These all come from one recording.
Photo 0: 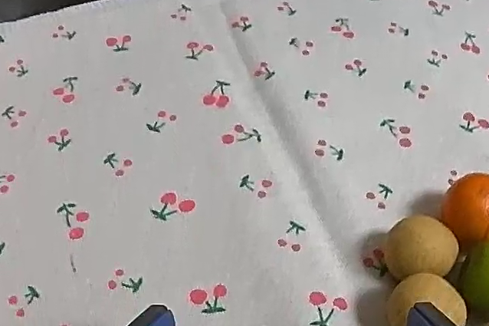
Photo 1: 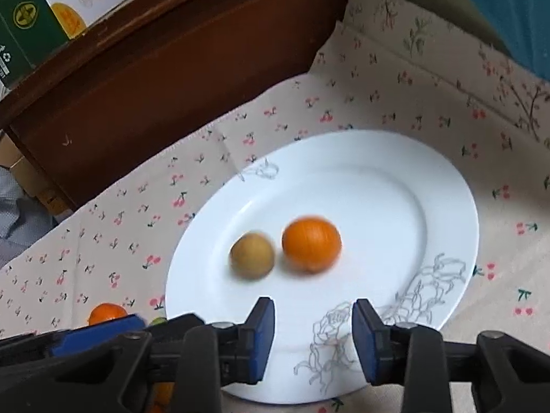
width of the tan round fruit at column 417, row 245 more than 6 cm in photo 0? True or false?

false

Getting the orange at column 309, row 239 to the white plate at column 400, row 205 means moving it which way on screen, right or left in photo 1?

right

